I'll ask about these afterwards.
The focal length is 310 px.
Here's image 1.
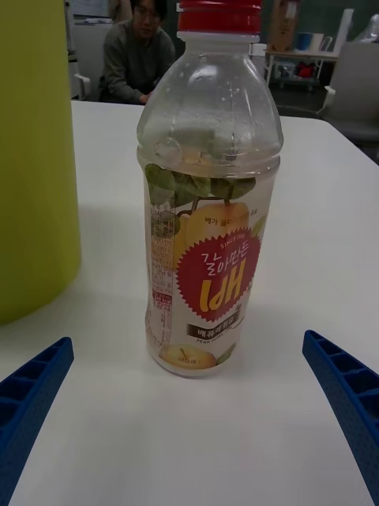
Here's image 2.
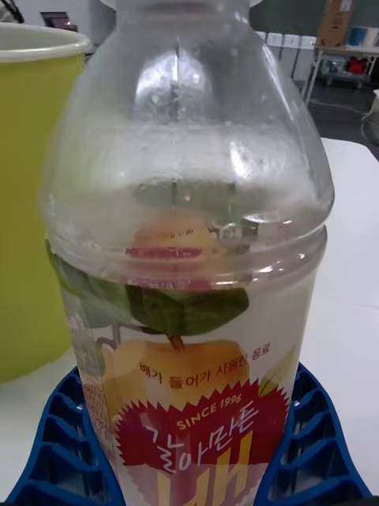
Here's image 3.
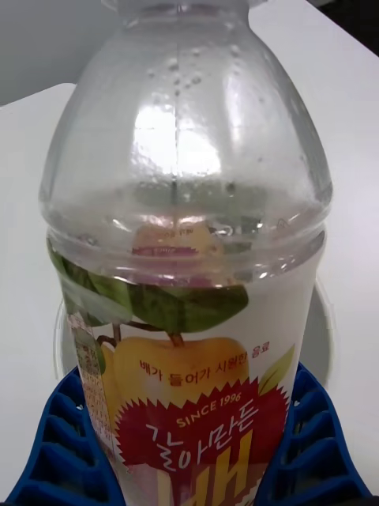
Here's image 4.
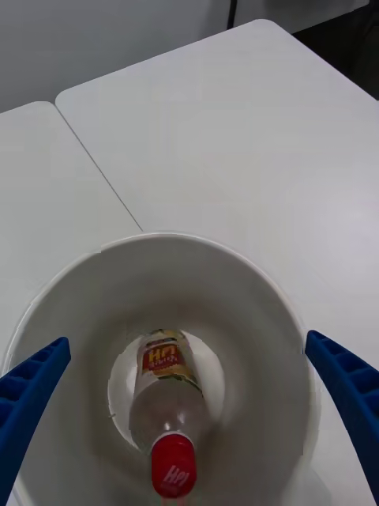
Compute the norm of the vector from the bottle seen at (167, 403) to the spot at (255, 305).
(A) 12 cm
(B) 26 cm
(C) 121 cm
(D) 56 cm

A

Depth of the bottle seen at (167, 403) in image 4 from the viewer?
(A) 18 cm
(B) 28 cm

B

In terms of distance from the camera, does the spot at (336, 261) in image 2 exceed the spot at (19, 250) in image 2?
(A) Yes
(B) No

A

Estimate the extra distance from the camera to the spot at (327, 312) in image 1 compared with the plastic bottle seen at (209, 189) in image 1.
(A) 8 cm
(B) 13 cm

B

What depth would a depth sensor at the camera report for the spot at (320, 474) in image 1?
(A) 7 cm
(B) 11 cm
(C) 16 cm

C

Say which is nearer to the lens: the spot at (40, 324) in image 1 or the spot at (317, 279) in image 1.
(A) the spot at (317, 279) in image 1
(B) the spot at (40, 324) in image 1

B

